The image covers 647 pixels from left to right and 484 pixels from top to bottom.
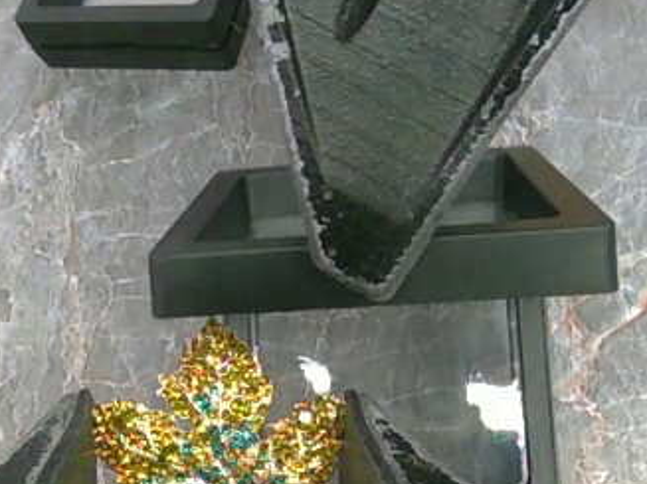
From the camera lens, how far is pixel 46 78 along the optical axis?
0.28 metres

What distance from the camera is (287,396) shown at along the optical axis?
8.32 inches

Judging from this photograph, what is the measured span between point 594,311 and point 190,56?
13.9cm

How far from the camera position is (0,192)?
0.860 ft

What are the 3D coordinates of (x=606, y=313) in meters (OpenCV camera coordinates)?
(0.065, 0.017, 0.205)

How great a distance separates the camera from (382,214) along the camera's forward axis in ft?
0.39

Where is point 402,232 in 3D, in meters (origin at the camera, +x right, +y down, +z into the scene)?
(0.010, -0.001, 0.119)

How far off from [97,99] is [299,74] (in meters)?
0.17

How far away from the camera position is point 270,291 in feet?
0.42

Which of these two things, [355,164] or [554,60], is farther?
[554,60]

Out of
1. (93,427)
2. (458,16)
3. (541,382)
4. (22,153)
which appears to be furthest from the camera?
(22,153)

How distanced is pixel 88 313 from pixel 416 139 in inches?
5.78

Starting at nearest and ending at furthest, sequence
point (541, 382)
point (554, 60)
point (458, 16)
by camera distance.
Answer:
1. point (458, 16)
2. point (541, 382)
3. point (554, 60)

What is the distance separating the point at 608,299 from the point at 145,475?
122 mm

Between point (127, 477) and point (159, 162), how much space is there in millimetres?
135

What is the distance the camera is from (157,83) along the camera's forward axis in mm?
268

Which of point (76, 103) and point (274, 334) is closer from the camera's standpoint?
point (274, 334)

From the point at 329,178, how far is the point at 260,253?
0.057ft

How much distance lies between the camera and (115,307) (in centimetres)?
23.4

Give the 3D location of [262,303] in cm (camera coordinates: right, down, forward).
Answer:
(-0.9, 0.9, 12.8)

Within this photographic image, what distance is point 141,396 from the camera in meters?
0.22

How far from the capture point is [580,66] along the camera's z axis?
23.8 cm

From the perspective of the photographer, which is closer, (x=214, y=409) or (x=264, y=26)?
(x=264, y=26)
